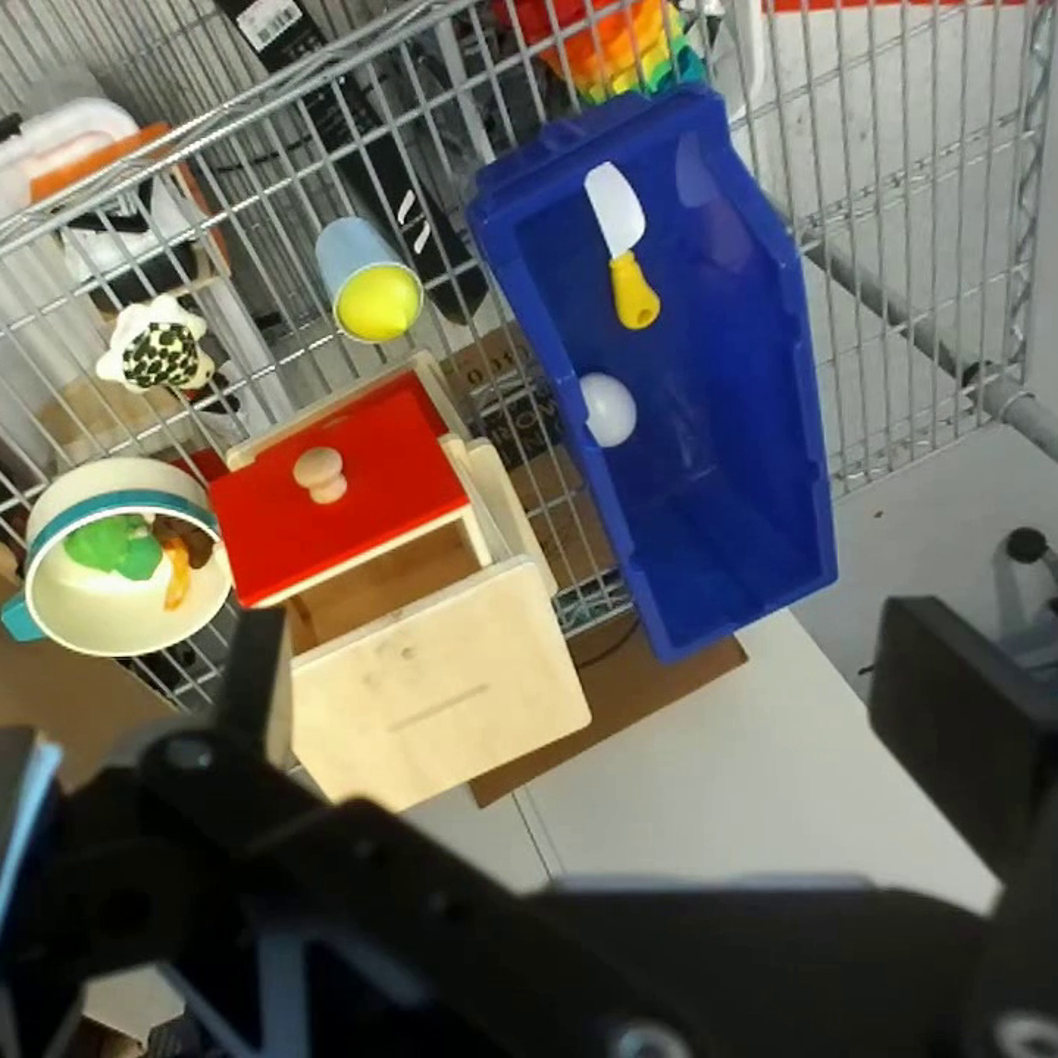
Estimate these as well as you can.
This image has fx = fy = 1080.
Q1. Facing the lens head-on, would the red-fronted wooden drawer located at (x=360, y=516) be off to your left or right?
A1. Right.

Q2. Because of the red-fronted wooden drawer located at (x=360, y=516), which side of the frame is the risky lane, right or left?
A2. Left.

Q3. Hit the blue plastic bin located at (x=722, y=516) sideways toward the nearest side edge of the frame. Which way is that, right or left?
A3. Right.

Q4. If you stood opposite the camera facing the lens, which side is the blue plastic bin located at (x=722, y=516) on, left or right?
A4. Left.

